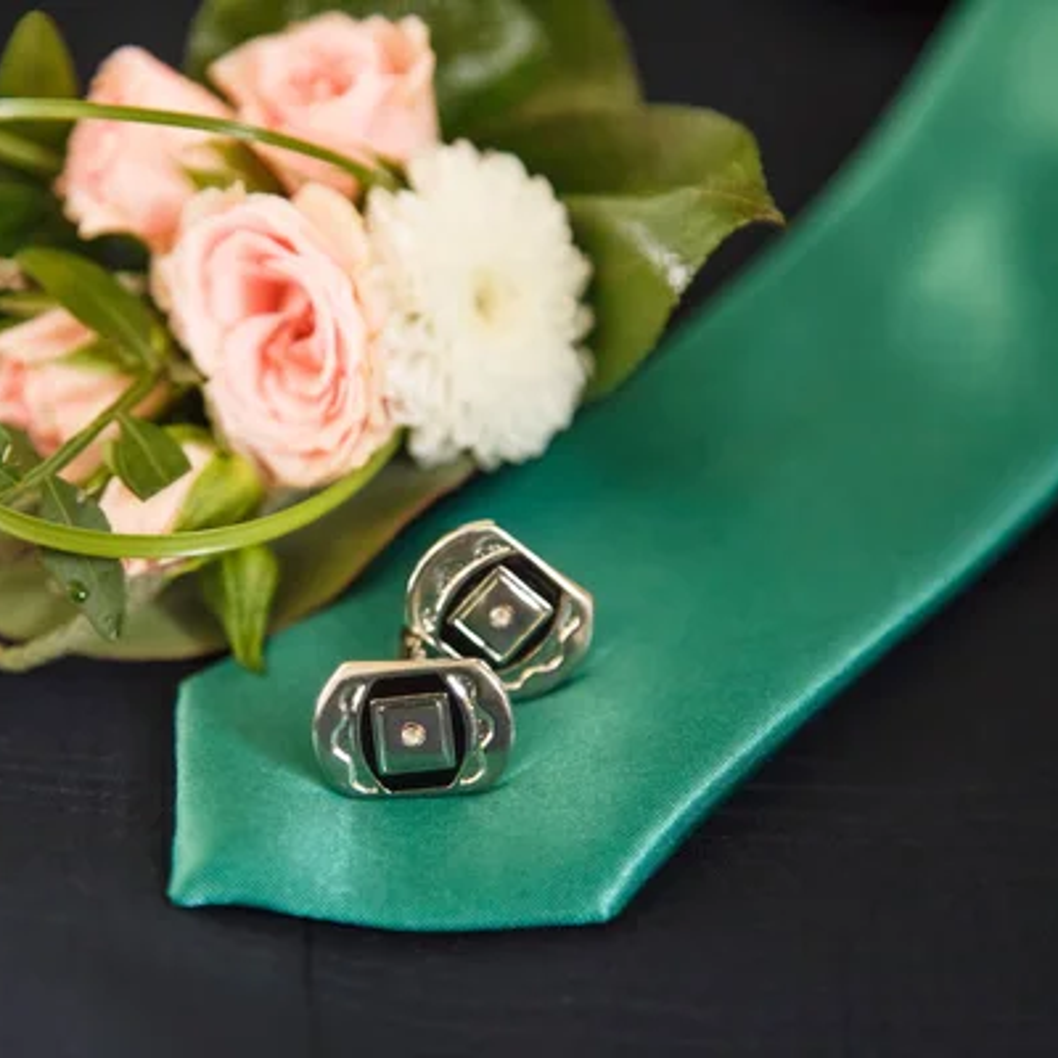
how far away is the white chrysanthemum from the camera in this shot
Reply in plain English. That's 0.239 m.
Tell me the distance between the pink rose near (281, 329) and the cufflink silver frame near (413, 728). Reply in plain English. Approximately 0.040 m.
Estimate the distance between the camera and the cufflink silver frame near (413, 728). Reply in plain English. Approximately 0.226 m.
